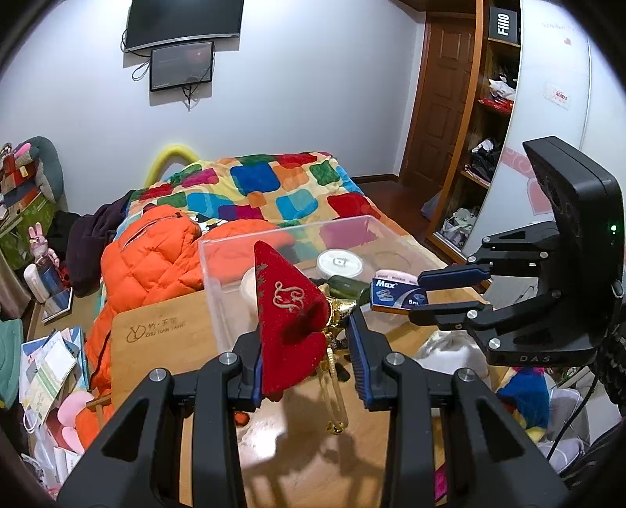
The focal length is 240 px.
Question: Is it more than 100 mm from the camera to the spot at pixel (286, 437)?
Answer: Yep

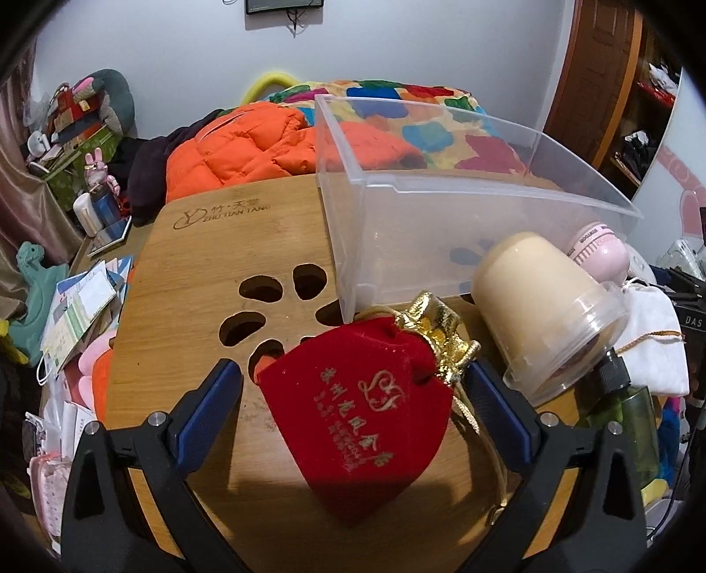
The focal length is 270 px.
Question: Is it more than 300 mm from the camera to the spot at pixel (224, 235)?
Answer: Nope

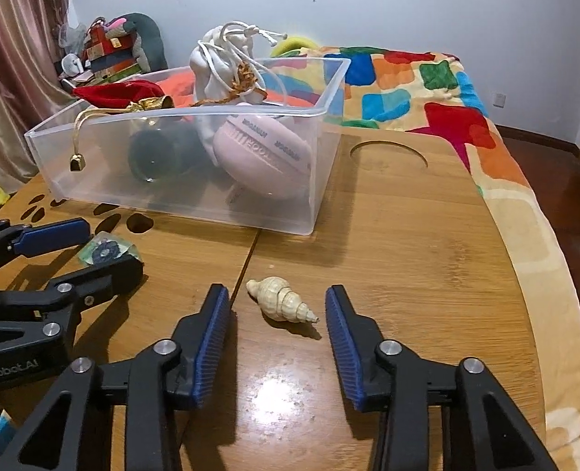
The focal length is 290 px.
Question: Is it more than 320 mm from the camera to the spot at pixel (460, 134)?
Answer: Yep

